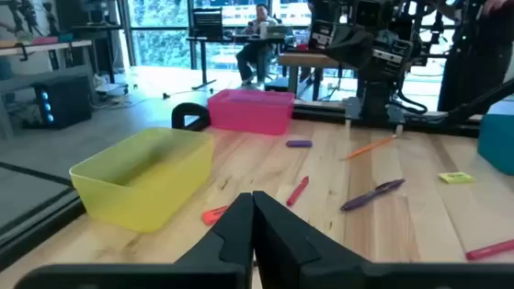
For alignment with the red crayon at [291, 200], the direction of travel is right.
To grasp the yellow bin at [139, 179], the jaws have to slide left.
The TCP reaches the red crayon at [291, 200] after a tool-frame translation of 9cm right, 15cm down and 27cm forward.
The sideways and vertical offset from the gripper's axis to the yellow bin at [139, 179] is 14cm left and 15cm down.
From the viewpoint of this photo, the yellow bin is 47cm away.
